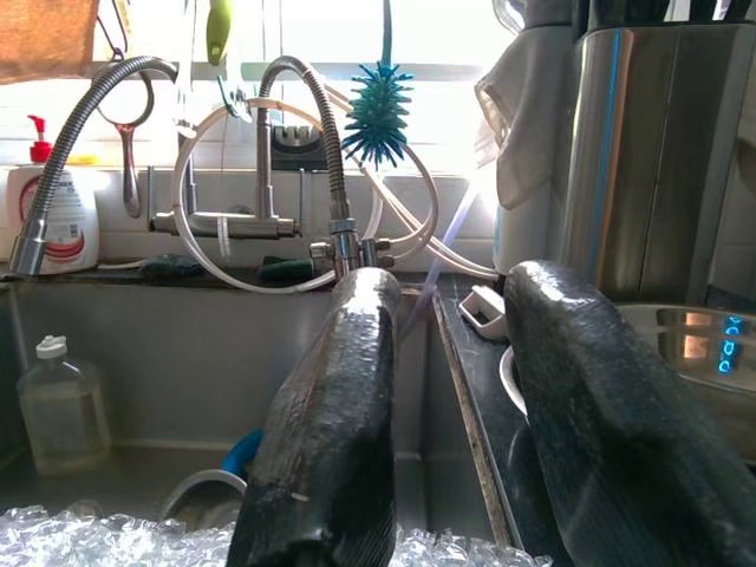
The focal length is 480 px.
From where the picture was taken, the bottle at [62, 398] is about 0.525 meters away.
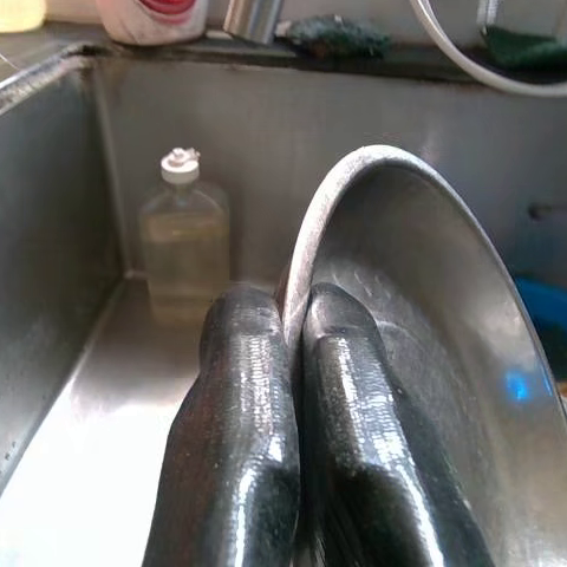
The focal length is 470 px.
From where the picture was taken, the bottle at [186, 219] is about 0.372 meters away.
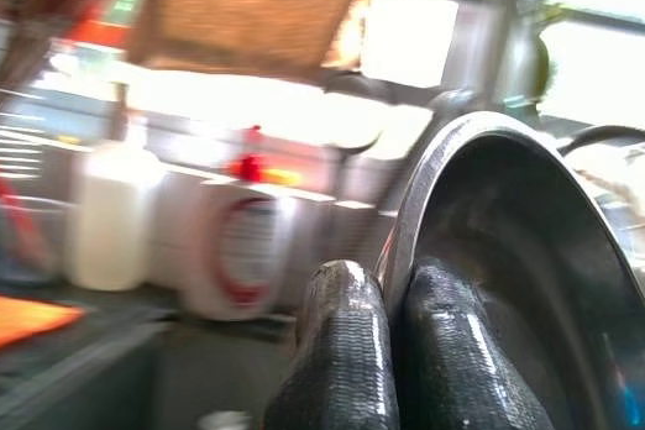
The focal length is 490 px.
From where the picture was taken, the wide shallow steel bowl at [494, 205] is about 0.181 meters away.
